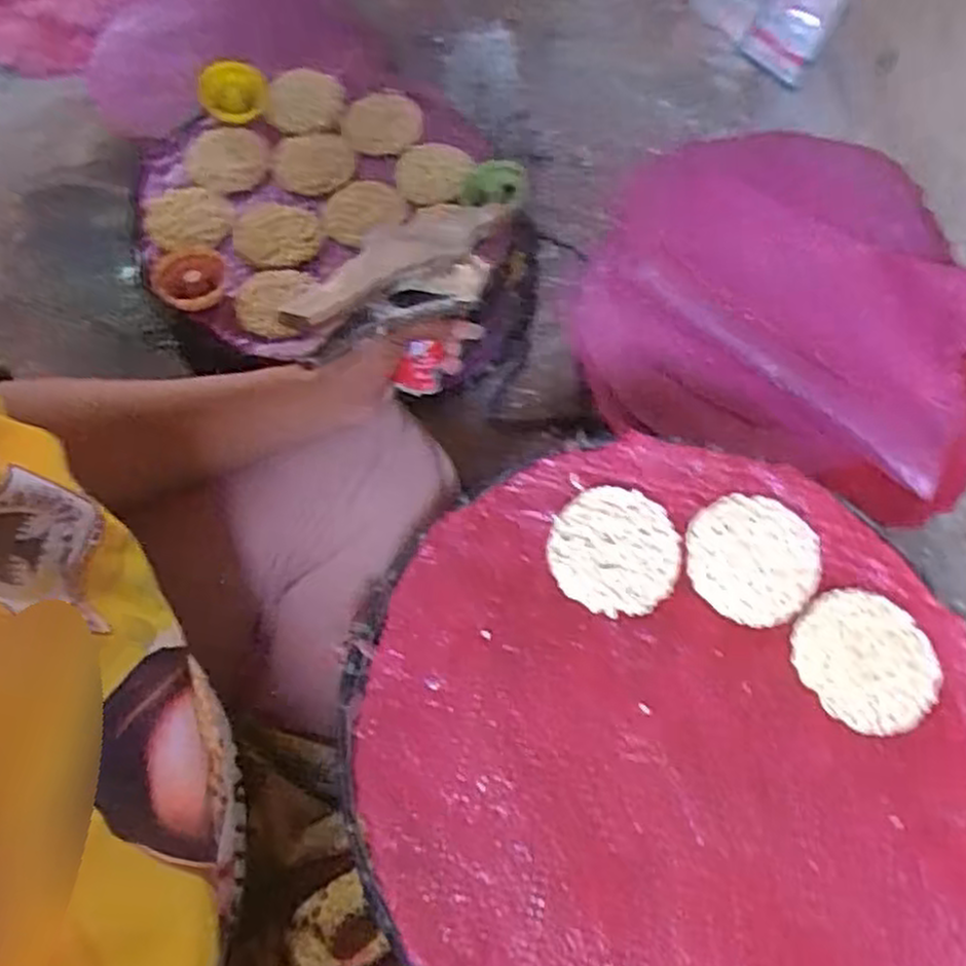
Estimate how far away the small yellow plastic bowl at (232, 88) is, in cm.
77.7
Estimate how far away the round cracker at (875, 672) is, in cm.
45.0
